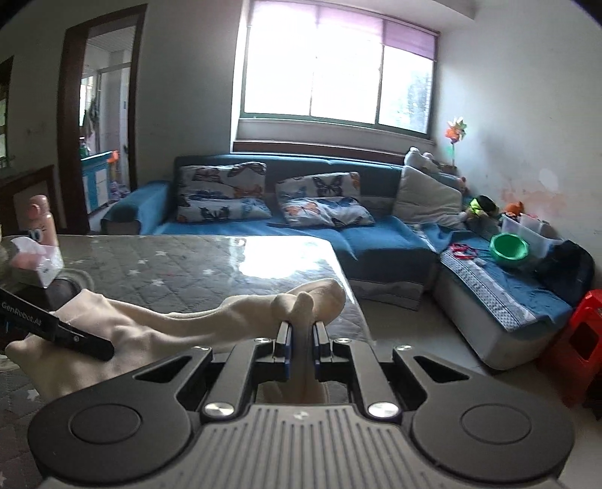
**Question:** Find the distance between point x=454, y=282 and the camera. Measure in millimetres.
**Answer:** about 1378 millimetres

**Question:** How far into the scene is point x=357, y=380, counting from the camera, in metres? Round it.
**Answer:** about 0.07 metres

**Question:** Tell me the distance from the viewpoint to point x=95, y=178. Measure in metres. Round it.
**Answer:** about 2.53 metres

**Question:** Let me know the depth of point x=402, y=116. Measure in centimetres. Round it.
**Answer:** about 259 centimetres

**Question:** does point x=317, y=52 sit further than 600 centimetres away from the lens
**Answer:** no

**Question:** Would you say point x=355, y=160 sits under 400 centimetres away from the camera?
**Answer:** yes

